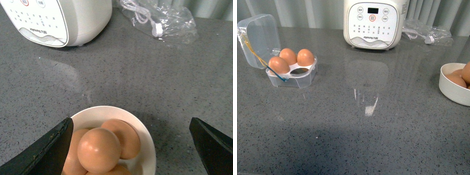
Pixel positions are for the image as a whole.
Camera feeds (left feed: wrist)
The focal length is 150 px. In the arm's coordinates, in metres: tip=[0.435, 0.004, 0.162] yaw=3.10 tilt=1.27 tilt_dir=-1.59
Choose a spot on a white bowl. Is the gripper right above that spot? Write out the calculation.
White bowl: pixel (109, 111)
Where the gripper would land: (126, 165)
Offset right in the image ≈ -0.021 m
Offset up in the image ≈ 0.057 m
Image right, in the arm's axes = (cos(yaw), sin(yaw)) = (cos(3.10), sin(3.10)) = (-0.999, 0.042)
Image up, in the arm's axes = (-sin(yaw), cos(yaw)) = (-0.042, -0.999)
Move = offset right * image right + offset up * image up = -0.021 * (-0.999, 0.042) + 0.057 * (-0.042, -0.999) = (0.019, -0.058) m
New position = tip + move = (0.435, 0.004) + (0.019, -0.058) = (0.454, -0.054) m
Length of the move = sqrt(0.019^2 + (-0.058)^2) = 0.061 m
Lined up (within 0.02 m)? 0.061 >= 0.02, so no
